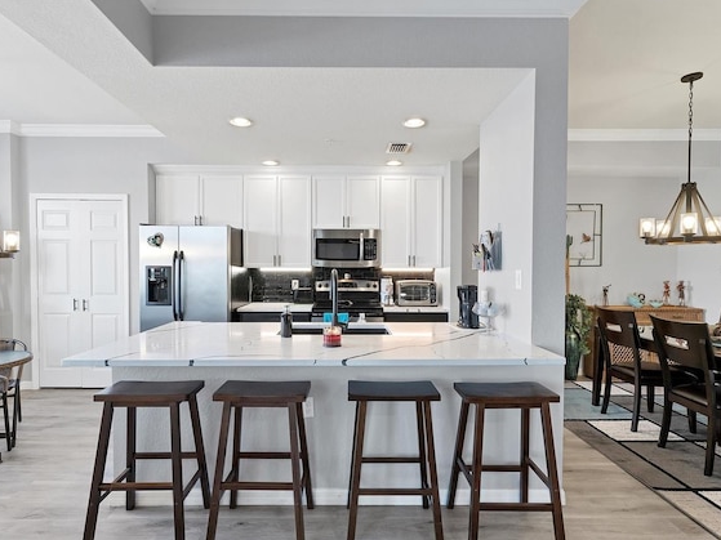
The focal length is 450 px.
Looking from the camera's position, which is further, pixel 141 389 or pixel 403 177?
pixel 403 177

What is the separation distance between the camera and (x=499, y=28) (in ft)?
7.92

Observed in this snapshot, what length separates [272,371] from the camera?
2.41 m

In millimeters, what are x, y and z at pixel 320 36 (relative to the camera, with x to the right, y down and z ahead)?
(-216, -1251, 2393)

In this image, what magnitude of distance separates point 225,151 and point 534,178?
2.79 meters

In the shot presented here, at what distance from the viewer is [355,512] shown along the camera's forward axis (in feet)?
6.54

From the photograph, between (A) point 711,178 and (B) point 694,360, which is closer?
(B) point 694,360

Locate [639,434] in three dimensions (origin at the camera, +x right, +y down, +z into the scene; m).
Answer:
(2.15, 1.28, 3.48)

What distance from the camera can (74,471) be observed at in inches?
111

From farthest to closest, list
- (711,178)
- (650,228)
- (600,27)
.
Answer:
(711,178) → (650,228) → (600,27)

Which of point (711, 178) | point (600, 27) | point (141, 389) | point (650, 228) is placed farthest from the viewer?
point (711, 178)

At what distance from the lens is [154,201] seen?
4.70 meters

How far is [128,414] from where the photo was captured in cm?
231

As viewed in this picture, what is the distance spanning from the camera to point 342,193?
4811 mm

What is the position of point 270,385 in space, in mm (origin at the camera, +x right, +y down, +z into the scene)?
(-450, 578, 2213)

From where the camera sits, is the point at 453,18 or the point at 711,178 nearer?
the point at 453,18

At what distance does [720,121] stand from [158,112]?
5.32 metres

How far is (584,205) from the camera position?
5.46 m

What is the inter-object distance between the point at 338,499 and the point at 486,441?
2.86 ft

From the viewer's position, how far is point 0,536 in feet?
7.01

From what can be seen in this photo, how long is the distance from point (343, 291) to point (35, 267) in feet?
10.4

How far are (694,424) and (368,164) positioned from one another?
11.8ft

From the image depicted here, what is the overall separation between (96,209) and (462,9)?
13.2 ft
